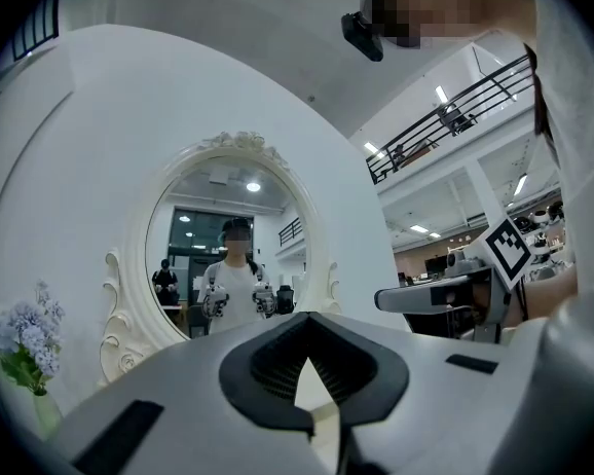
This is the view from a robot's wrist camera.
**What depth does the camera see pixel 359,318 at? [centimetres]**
50.9 cm

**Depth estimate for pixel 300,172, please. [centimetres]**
58.5 cm

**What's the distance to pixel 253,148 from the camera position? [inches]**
18.4 in

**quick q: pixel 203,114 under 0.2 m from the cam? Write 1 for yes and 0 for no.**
0

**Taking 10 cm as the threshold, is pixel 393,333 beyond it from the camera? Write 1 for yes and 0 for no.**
0

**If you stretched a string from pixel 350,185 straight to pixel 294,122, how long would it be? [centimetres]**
46.4 cm

